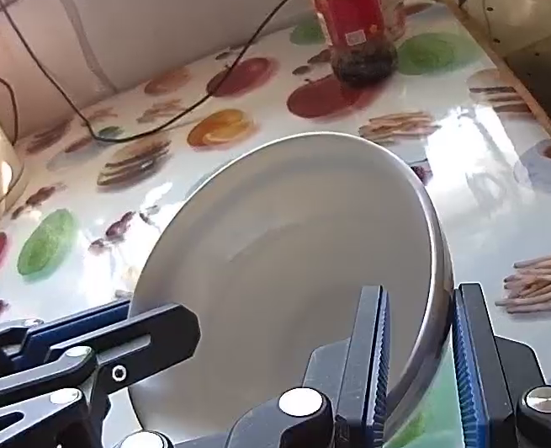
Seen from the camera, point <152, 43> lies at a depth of 69 cm.
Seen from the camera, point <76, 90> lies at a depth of 74 cm.
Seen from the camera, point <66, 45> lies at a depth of 69 cm.
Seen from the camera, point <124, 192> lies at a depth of 51 cm.
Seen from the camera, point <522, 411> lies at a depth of 7 cm.
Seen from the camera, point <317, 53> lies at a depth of 57 cm.
